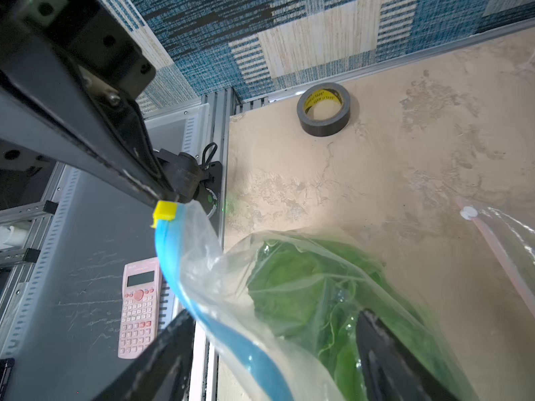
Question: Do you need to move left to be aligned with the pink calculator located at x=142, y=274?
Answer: Yes.

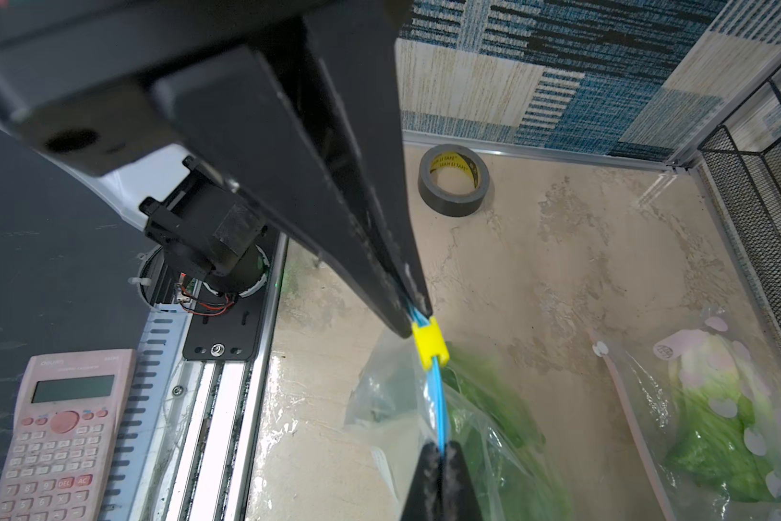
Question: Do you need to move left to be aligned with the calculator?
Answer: Yes.

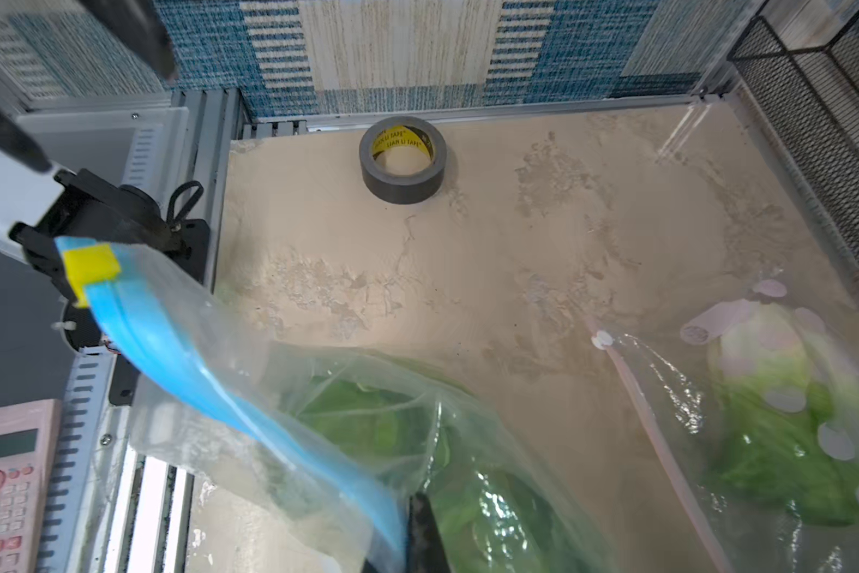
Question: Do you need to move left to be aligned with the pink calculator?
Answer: Yes.

